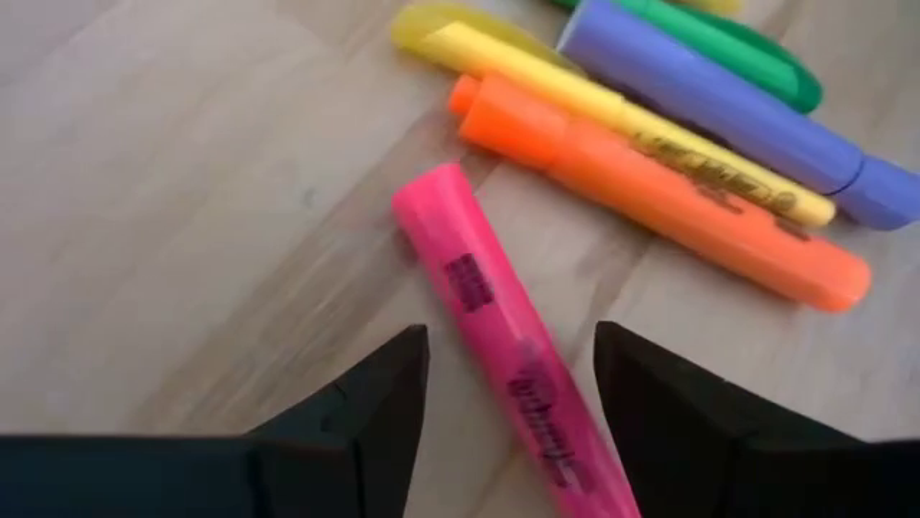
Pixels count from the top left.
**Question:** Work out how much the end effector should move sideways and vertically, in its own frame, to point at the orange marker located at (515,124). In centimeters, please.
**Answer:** Shift 0.3 centimeters right and 4.6 centimeters up.

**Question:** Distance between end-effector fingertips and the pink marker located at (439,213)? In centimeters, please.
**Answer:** 3.3 centimeters from the fingertips.

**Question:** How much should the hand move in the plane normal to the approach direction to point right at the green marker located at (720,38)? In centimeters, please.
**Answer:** Shift 6.1 centimeters right and 6.8 centimeters up.

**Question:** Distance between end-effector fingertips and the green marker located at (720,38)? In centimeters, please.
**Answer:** 10.2 centimeters from the fingertips.

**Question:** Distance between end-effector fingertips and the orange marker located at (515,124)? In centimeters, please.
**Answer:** 5.2 centimeters from the fingertips.

